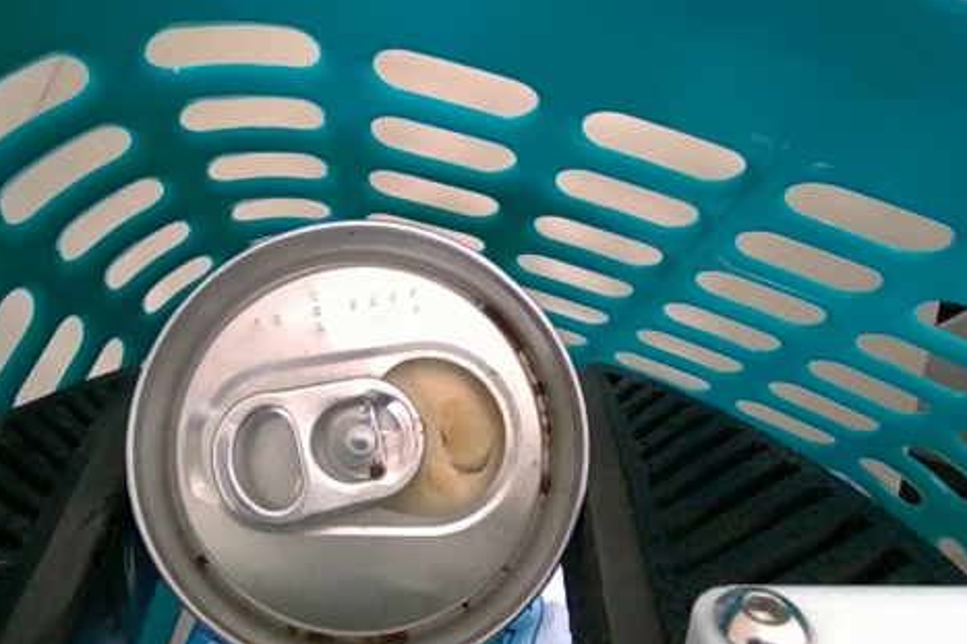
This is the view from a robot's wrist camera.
> Would the can at pixel (359, 440) go between two walls 100 mm apart?
yes
> Estimate depth: the can at pixel (359, 440). I need it in mm.
102 mm
> Find the distance between the teal basket at pixel (763, 125) and the camera. I need it in mm.
114 mm
> Roughly how far is the teal basket at pixel (763, 125) from the can at pixel (359, 440) in the actual scene? I need it in mm.
72 mm
